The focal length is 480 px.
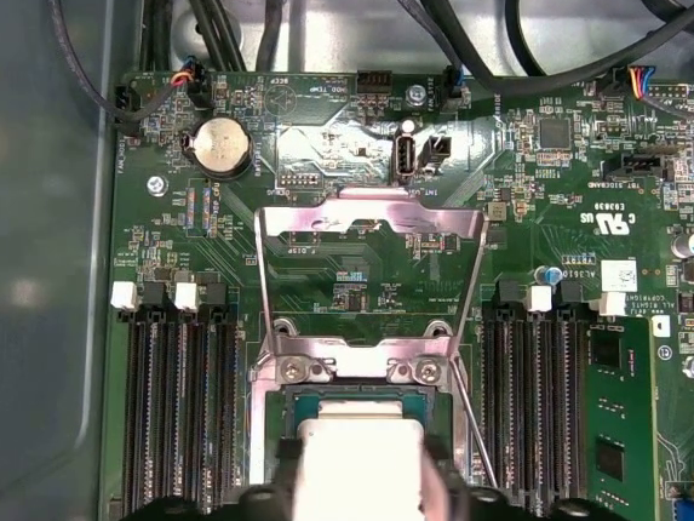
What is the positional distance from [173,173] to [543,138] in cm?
13.7

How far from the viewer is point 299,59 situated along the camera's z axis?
195 millimetres

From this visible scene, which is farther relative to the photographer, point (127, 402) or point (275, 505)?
point (127, 402)

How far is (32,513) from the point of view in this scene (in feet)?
0.43

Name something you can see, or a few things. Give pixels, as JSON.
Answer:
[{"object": "cpu cover", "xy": [368, 219]}]

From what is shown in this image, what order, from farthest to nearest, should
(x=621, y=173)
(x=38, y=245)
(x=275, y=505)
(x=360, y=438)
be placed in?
(x=621, y=173)
(x=360, y=438)
(x=38, y=245)
(x=275, y=505)

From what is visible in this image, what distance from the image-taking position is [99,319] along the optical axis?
16.5 centimetres

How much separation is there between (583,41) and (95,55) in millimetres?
188

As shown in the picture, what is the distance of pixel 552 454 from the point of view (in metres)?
0.17

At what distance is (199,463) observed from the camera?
0.16m

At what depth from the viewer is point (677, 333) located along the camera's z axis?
175mm

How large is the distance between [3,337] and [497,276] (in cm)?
15.3

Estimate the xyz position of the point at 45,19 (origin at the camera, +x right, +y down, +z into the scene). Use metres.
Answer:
(-0.087, -0.069, 0.135)

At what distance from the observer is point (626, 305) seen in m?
0.17

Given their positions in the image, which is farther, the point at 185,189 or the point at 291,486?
the point at 185,189

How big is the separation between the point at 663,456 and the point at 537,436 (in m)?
0.05

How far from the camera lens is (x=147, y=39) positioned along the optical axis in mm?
192

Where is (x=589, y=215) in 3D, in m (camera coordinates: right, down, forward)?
(0.089, -0.017, 0.178)
